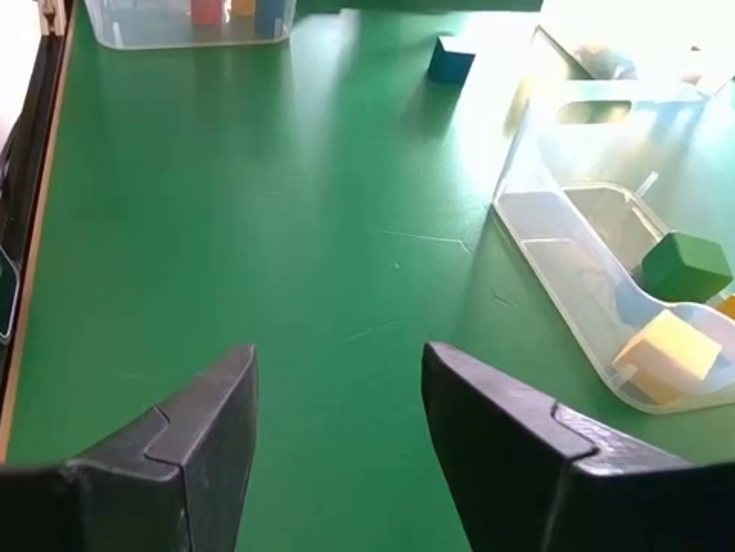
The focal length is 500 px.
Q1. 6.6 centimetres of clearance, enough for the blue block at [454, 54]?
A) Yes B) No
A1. A) Yes

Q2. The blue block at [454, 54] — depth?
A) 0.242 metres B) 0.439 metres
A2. B) 0.439 metres

